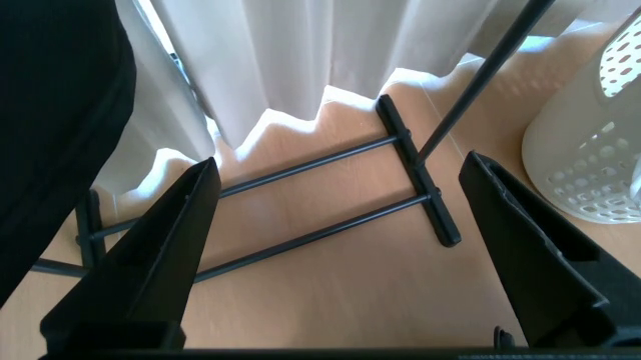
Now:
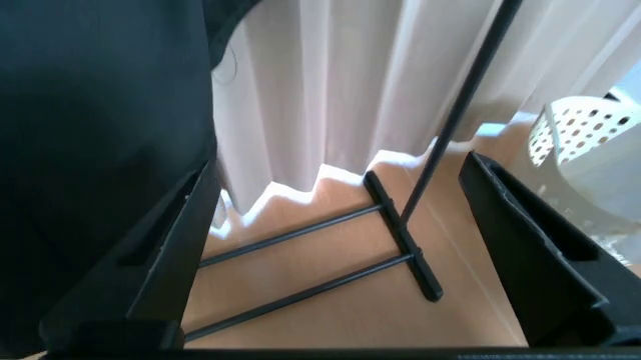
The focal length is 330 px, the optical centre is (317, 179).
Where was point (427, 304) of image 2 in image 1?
[441, 250]
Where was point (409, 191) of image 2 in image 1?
[429, 120]
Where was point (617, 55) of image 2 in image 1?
out of view
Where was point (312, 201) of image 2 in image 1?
[316, 130]
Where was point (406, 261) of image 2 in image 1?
[421, 203]
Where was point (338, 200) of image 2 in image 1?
[345, 129]
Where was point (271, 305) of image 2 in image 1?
[270, 250]
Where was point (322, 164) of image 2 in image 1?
[326, 86]
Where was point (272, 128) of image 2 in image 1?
[264, 41]
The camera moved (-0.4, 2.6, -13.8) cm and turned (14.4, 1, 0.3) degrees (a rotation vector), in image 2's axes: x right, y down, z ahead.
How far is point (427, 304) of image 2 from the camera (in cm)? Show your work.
In image 1: (441, 250)
Lens distortion: small
Without the rotation = (441, 250) rotated by (-14.4, -1, -0.3) degrees = (446, 342)
Shift in y = 342 - 304 = 38 px
Pixels from centre = 342 - 179 = 163 px
Depth = (focal length * move down - pixels from centre * move ahead) / shift = (330 * 2.6 - 163 * (-13.8)) / 38 = (858 - (-2249.4)) / 38 = 3107.4 / 38 = 81.8 cm
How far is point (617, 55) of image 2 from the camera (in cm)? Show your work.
In image 1: out of view, so can't triangulate
Depth ≈ 106.1 cm
